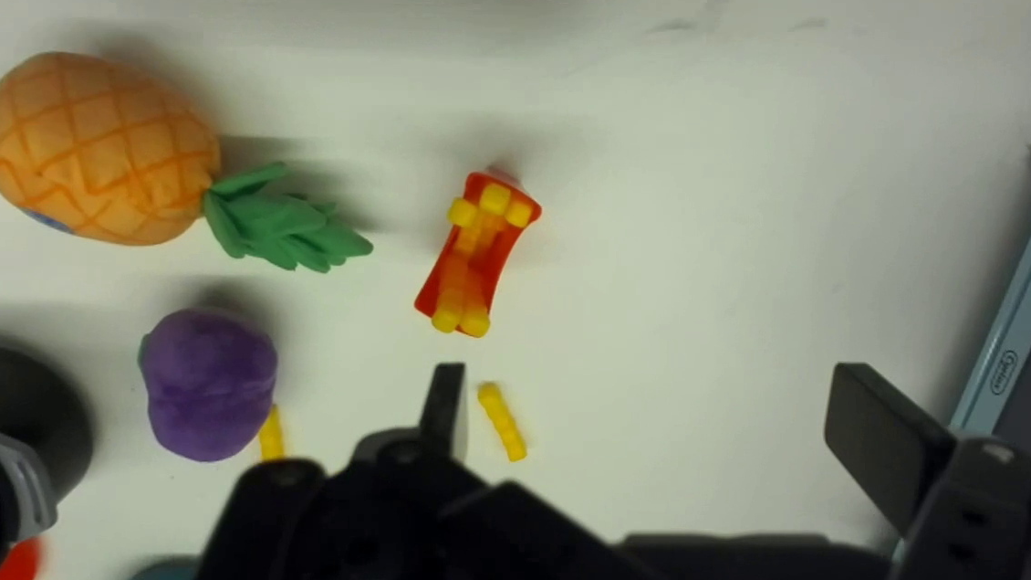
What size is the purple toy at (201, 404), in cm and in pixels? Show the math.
Actual size ≈ 8.0 cm
Edge pixels: (195, 459), (214, 310)
Size in pixels = √((214 - 195)² + (459 - 310)²) = 150 px
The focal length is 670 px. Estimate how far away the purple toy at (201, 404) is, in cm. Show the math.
Distance from the camera = focal length × actual size / size in pixels = 670 × 8.0 / 150 = 35.7 cm
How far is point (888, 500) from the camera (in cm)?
13.4
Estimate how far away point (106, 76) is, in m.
0.296
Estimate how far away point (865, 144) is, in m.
0.358
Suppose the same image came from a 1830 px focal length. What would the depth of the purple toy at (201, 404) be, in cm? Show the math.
Distance from the camera = focal length × actual size / size in pixels = 1830 × 8.0 / 150 = 97.6 cm
